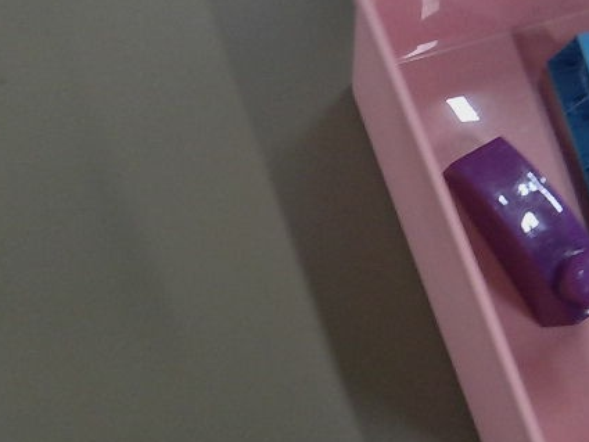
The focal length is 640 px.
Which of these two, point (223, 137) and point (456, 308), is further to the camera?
point (223, 137)

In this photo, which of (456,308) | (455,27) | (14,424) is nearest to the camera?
(456,308)

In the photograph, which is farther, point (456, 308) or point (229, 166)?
point (229, 166)

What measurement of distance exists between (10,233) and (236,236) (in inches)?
4.44

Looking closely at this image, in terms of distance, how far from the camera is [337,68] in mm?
350

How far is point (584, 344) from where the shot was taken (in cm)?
32.5

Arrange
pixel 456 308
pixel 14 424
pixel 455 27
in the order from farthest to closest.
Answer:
pixel 455 27, pixel 14 424, pixel 456 308

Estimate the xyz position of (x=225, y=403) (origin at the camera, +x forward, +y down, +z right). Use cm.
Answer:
(31.6, 9.0, -3.4)

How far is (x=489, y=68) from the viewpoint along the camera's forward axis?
0.352 meters

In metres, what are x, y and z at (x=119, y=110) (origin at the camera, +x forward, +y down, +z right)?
(0.343, -0.058, -0.091)

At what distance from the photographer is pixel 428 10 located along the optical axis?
0.308 metres

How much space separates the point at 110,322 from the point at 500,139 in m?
0.214

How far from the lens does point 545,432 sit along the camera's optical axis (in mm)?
317

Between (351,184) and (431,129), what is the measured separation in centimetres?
5.3

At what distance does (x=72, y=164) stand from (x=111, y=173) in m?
0.021

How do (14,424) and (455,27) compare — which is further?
(455,27)

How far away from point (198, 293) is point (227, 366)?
0.039m

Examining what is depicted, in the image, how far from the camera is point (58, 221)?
33.1cm

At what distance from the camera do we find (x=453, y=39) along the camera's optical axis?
348 millimetres

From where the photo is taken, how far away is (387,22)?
0.307m

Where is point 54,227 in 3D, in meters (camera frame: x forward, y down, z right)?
(0.330, 0.004, -0.121)

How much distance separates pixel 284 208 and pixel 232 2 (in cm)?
11.9

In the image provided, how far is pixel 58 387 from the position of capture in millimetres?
316
